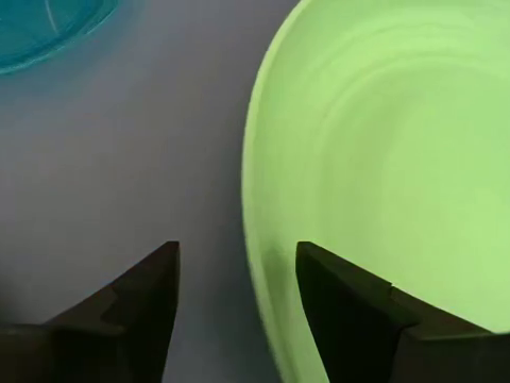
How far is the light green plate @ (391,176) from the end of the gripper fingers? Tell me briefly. Looks like 3.2 inches.
